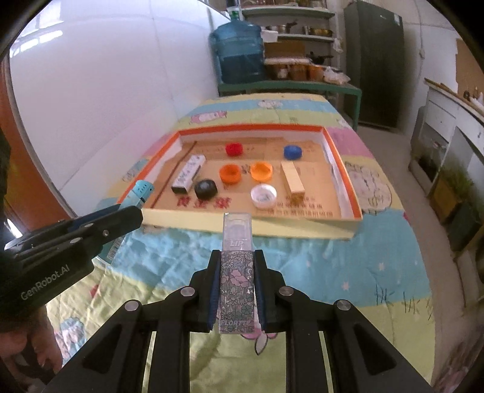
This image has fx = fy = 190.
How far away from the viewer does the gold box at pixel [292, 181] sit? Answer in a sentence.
The gold box at pixel [292, 181] has a depth from the camera of 8.7 inches.
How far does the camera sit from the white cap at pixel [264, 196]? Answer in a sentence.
The z-distance from the camera to the white cap at pixel [264, 196] is 8.8 inches.
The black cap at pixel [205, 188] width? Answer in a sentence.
A grasp on the black cap at pixel [205, 188] requires a jaw opening of about 1.1 inches.
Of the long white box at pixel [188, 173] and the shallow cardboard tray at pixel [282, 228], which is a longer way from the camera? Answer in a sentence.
Comparing the shallow cardboard tray at pixel [282, 228] and the long white box at pixel [188, 173], the more distant object is the long white box.
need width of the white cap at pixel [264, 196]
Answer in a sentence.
The true width of the white cap at pixel [264, 196] is 1.2 inches.
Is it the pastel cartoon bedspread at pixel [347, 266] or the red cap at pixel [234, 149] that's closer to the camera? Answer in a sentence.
Looking at the pastel cartoon bedspread at pixel [347, 266] and the red cap at pixel [234, 149], what sits nearer the lens is the pastel cartoon bedspread.
